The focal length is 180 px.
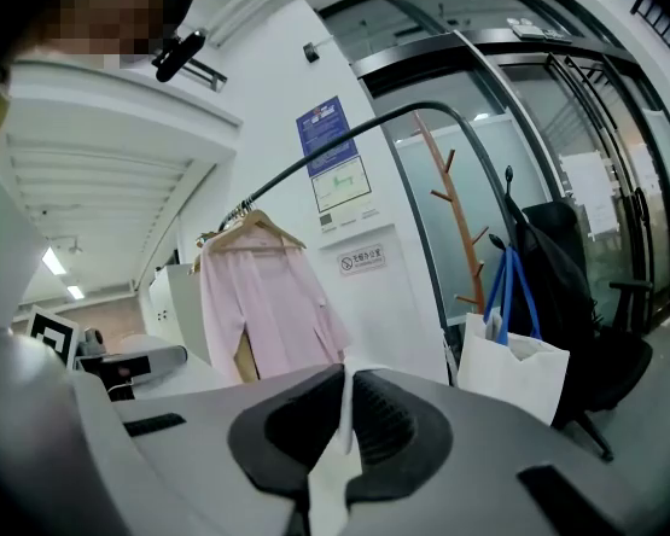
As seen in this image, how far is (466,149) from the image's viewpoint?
2.906 feet

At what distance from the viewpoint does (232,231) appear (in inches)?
21.26

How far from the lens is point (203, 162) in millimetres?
1394

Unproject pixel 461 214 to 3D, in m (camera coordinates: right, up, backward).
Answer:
(0.465, 0.203, -0.573)

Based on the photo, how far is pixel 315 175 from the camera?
953 mm

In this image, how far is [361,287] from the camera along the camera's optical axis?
3.055 feet

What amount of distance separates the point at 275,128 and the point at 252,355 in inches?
53.85

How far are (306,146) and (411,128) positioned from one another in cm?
74.6

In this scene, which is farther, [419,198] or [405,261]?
[419,198]

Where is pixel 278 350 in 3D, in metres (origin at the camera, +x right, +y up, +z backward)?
(-0.187, -0.267, -0.550)

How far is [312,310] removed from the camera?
74.5cm

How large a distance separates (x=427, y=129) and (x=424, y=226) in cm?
59.1

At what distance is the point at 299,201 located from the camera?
3.326 ft

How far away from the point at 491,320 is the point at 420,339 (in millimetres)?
499

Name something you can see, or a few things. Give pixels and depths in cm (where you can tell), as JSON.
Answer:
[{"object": "black chair", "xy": [583, 312]}, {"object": "pink shirt", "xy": [263, 307], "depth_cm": 55.4}, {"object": "wooden coat stand", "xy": [459, 221], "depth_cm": 58.0}]

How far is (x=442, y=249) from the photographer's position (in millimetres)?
1022

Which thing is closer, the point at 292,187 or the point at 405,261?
the point at 405,261
